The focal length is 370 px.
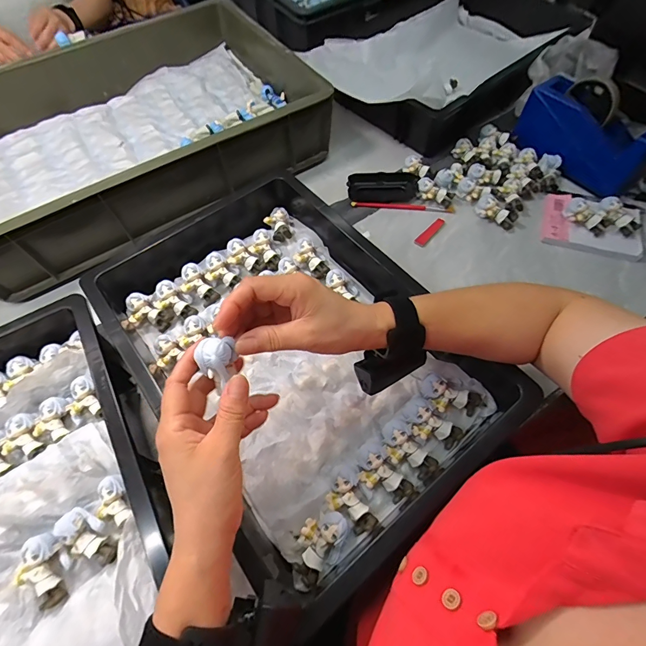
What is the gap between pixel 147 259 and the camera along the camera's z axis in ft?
1.615

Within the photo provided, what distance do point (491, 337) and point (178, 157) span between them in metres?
0.496

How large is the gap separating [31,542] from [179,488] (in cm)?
21.5

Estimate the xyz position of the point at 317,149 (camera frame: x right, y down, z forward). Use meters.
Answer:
(-0.009, -0.300, 0.632)

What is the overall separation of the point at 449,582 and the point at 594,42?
2.044 ft

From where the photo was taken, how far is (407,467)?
381 mm

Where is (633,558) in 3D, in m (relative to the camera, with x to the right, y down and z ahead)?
(0.143, 0.109, 0.168)

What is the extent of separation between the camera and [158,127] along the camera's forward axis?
654mm

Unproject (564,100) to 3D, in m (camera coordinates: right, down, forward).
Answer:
(0.314, -0.289, 0.476)

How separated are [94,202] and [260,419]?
39.0 cm

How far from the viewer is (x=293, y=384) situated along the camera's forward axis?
0.429m

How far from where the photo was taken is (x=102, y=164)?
0.609 metres

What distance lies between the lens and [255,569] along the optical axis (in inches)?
11.48

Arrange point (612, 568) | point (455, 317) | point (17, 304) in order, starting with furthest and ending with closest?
1. point (17, 304)
2. point (455, 317)
3. point (612, 568)

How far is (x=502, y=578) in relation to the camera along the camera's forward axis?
21.7 cm

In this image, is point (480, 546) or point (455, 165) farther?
point (455, 165)

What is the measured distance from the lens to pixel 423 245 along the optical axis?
1.780ft

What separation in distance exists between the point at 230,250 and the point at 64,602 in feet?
1.342

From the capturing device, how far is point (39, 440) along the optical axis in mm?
392

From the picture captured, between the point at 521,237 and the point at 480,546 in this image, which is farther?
the point at 521,237

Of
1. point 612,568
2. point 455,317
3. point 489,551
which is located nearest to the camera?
point 612,568

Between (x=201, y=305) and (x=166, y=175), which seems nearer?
(x=201, y=305)

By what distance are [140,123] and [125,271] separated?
13.85 inches
